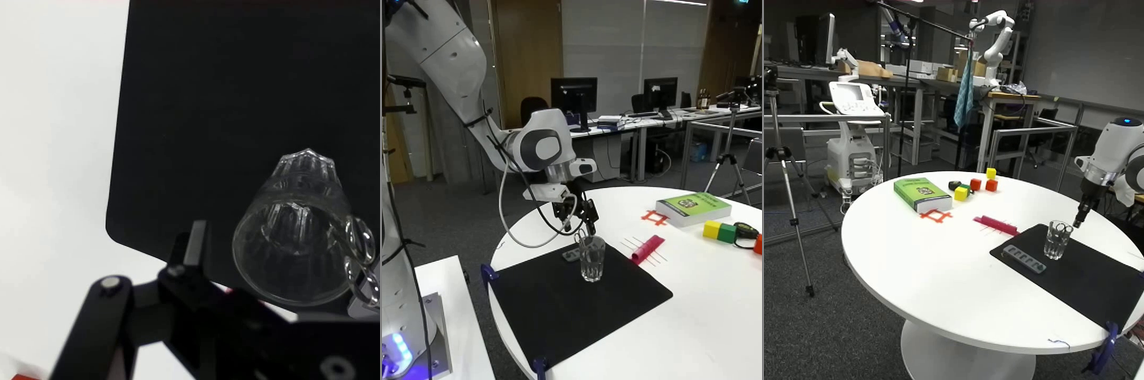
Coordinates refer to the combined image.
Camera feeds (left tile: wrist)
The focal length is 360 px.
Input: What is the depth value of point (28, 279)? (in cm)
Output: 51.0 cm
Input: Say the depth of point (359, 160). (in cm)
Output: 29.3 cm
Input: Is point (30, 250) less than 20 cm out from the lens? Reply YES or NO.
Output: NO
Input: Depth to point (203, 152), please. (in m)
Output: 0.342 m
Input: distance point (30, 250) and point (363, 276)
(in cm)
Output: 39.6 cm
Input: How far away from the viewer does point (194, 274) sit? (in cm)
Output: 11.4 cm
